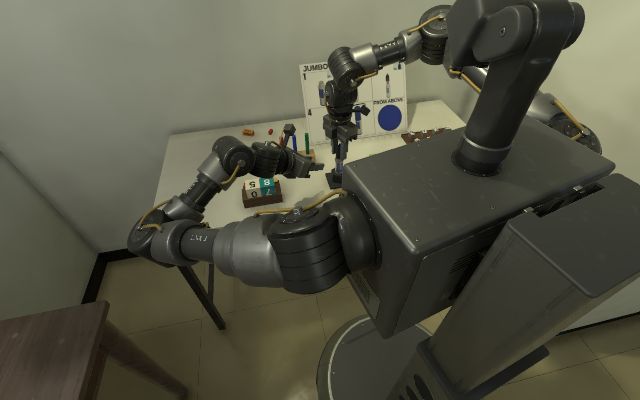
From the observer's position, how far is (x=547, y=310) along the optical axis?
0.302m

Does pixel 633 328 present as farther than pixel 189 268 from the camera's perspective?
Yes

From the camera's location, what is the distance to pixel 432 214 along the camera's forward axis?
370mm

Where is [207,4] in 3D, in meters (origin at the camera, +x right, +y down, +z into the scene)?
(-0.378, -0.656, 1.017)

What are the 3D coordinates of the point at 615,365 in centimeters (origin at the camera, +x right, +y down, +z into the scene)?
(131.5, 73.6, 134.8)

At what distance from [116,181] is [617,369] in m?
2.417

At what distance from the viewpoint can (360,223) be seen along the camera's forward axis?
40.6 cm

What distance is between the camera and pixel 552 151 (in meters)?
0.451

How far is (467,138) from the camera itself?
403 mm

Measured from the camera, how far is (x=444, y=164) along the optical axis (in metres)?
0.435

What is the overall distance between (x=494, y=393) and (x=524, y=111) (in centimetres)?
140.3

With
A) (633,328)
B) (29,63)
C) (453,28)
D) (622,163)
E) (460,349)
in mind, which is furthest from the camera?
(633,328)

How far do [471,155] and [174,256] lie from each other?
524 mm

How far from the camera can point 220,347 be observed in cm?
143.4

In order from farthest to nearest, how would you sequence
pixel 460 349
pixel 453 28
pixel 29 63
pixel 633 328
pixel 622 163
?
pixel 633 328 → pixel 29 63 → pixel 622 163 → pixel 460 349 → pixel 453 28

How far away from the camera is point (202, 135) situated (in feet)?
4.237

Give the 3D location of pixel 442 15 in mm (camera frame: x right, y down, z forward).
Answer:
(275, -414, 680)

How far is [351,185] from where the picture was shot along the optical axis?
0.433 meters

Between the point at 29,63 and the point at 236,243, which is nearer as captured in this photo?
the point at 236,243

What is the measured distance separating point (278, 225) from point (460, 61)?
0.316 metres

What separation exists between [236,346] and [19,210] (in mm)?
1081

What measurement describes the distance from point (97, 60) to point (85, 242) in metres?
1.031

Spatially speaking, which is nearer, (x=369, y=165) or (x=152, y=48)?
(x=369, y=165)
